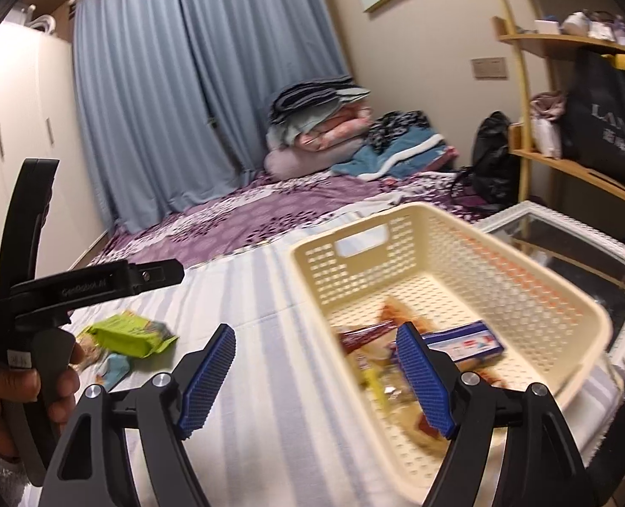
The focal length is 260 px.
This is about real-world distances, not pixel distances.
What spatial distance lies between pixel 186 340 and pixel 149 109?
5.055ft

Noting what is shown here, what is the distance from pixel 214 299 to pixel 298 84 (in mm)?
1206

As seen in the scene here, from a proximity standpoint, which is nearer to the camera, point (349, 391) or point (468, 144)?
point (349, 391)

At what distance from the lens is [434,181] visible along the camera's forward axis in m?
0.958

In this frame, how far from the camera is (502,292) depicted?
0.211 metres

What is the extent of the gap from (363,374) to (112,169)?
69.76 inches

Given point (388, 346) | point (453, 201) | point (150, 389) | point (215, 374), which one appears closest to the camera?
point (150, 389)

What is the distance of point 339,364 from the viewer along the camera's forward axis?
15.3cm

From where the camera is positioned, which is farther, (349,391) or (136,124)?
(136,124)

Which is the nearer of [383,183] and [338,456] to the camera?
[338,456]

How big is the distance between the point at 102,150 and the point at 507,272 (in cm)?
190.8

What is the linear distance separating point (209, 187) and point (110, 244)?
749 mm

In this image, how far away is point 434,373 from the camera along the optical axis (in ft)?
0.248

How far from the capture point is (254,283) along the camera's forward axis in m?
0.467

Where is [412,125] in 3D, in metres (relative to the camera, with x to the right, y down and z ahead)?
(0.497, -0.640, 1.130)

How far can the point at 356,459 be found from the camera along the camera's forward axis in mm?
168

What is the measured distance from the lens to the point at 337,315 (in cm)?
33.2

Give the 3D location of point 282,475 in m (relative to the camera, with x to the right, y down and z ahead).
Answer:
(-0.027, 0.191, 0.165)

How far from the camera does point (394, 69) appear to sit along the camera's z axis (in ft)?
3.775

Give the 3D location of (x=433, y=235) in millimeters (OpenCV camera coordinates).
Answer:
(156, -23, 313)

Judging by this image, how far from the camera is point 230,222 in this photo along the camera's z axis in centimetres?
107.8

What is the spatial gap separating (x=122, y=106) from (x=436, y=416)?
1.883 m

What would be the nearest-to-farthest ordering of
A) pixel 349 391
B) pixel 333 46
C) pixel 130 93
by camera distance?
pixel 349 391 → pixel 130 93 → pixel 333 46
